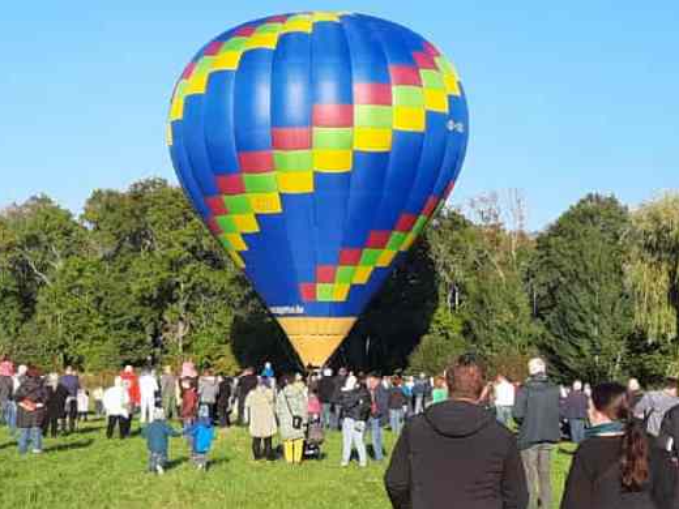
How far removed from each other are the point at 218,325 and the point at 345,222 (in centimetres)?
2525

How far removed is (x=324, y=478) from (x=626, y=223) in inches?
1542

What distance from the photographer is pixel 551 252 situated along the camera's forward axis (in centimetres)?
5827

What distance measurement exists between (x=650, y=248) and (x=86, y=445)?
85.3 feet

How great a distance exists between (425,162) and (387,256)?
274 centimetres

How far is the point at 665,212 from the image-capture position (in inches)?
1714

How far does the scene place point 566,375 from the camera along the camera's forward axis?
5002 centimetres

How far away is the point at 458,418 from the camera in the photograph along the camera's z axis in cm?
650

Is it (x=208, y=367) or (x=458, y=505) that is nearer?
(x=458, y=505)

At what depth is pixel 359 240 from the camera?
32.8 meters

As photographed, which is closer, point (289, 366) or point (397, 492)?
point (397, 492)

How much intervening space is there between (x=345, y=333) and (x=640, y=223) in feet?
42.3

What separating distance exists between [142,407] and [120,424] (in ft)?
3.71

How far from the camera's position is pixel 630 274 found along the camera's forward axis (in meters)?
44.8

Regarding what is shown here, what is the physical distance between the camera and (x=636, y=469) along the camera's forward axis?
6331 mm

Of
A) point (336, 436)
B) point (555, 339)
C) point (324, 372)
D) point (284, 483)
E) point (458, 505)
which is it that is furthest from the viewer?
point (555, 339)

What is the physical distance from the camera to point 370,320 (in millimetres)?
57419

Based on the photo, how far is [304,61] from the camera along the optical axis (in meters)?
32.1

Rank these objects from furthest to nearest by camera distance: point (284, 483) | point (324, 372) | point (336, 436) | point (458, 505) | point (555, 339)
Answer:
point (555, 339) → point (324, 372) → point (336, 436) → point (284, 483) → point (458, 505)

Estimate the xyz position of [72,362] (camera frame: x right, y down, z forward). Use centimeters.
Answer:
(-1093, 441, 5854)

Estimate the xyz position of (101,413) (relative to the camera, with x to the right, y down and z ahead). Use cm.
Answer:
(-555, 370, 3333)

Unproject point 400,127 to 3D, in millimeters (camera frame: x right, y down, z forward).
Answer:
(1319, -2785, 31716)

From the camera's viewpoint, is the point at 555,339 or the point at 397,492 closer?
the point at 397,492
